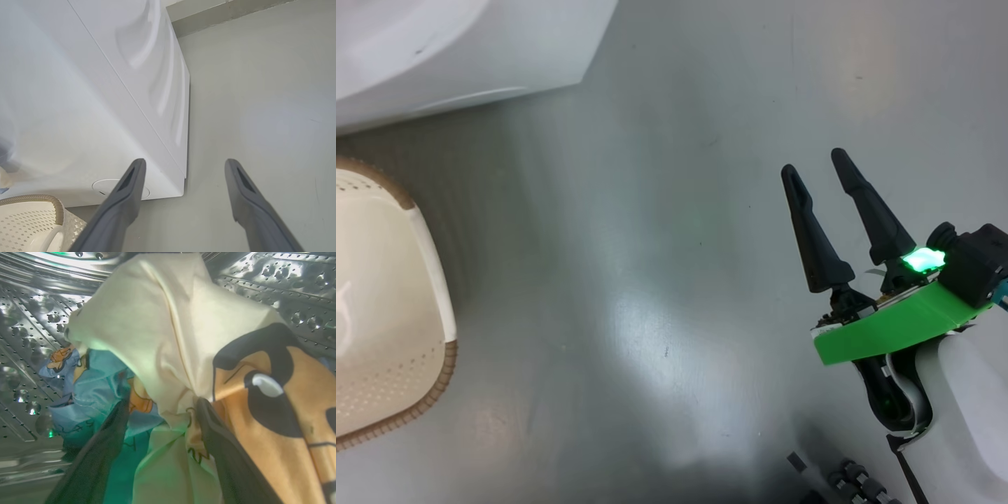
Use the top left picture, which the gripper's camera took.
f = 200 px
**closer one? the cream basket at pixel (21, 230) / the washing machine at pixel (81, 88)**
The washing machine.

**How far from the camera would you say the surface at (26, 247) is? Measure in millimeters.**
Roughly 464 mm.

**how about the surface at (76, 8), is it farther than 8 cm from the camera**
Yes.

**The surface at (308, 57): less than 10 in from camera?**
No.

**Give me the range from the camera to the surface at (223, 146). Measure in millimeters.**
Roughly 433 mm.

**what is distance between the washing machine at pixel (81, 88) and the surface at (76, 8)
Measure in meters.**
Roughly 0.072 m.

